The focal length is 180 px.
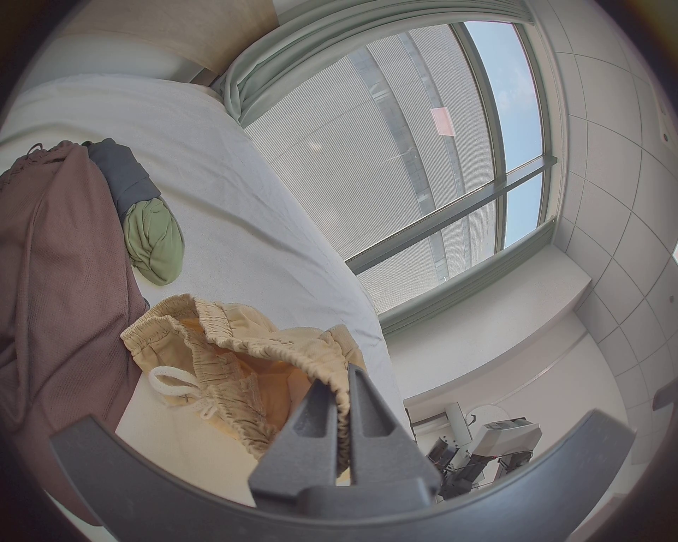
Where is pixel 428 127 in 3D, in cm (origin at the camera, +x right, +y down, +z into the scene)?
(63.3, -101.1, 99.7)

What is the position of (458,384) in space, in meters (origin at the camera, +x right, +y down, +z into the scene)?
(1.505, 1.428, 1.813)

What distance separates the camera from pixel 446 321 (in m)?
1.914

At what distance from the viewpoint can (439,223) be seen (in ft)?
4.491

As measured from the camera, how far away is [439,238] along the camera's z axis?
152.2cm

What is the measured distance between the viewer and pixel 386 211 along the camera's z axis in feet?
4.574

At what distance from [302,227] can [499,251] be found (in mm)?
2327

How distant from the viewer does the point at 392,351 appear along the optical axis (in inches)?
79.68

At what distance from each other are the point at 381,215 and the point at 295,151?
798 mm

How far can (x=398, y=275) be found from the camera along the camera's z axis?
171.5 cm

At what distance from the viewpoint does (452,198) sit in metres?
1.382

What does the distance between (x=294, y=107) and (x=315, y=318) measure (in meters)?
1.169

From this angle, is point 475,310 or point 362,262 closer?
point 362,262

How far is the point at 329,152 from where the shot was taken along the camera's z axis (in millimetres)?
1060

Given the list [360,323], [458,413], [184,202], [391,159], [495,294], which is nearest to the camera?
[184,202]

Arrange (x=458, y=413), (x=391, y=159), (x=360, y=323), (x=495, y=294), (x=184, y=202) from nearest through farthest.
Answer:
1. (x=184, y=202)
2. (x=360, y=323)
3. (x=391, y=159)
4. (x=458, y=413)
5. (x=495, y=294)

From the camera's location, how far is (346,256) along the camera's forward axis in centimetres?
161.9

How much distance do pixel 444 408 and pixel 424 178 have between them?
8.594ft

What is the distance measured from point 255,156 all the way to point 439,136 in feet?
4.090

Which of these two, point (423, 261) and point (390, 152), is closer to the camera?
point (390, 152)

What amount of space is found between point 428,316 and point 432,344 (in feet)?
1.093

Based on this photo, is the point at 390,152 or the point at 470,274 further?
the point at 470,274

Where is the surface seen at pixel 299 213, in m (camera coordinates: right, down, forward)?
(-0.224, -0.325, 1.000)
